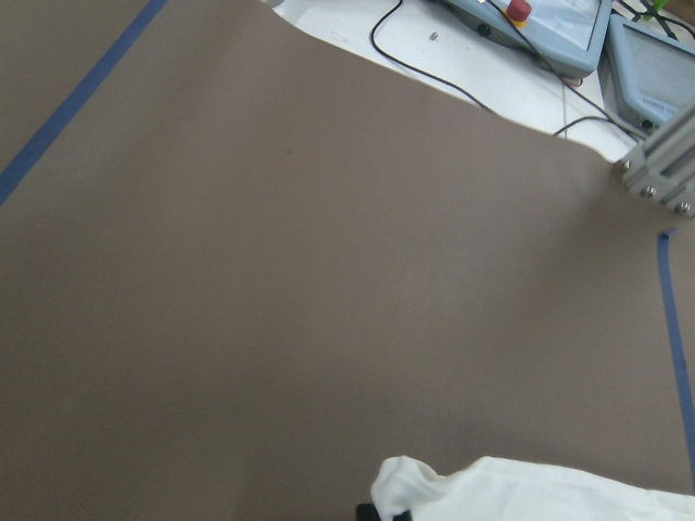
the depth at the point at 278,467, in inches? Maybe 8.5 in.
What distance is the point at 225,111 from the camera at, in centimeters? It's about 31.2 cm away.
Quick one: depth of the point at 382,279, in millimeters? I'd say 283 mm.
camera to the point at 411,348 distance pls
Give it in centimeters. 26.6 cm, roughly.
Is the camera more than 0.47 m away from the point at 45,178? No
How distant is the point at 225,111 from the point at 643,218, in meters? The distance is about 0.314 m.
